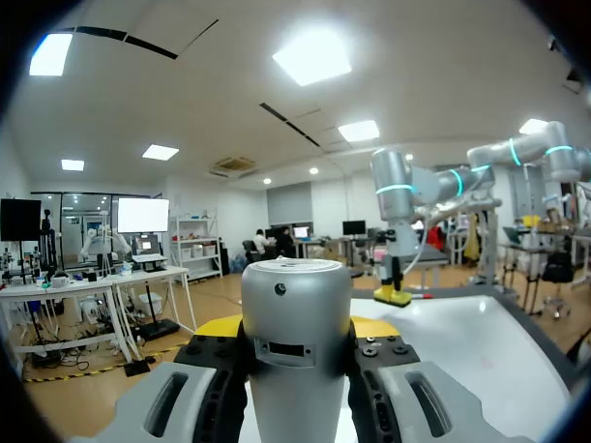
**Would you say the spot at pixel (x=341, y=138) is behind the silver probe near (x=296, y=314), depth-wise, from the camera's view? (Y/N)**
Y

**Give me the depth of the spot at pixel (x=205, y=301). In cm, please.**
291.4 centimeters

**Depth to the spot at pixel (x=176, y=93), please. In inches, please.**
67.4 inches

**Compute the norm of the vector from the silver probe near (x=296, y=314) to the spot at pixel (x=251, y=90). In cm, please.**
252.3 centimeters

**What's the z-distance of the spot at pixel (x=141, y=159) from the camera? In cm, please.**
304.1 centimeters

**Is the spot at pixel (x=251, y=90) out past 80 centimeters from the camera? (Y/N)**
Y

